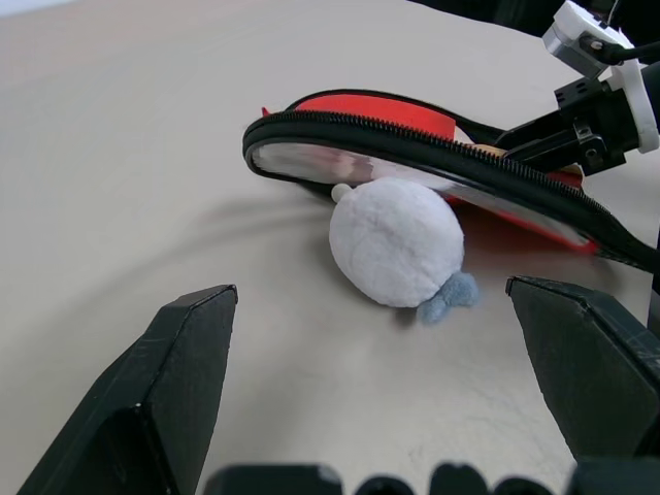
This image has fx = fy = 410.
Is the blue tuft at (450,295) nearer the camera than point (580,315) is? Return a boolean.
false

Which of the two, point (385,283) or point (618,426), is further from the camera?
point (385,283)

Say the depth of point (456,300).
~185 mm

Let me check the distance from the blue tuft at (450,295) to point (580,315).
~111 mm

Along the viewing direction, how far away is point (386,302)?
~201 mm

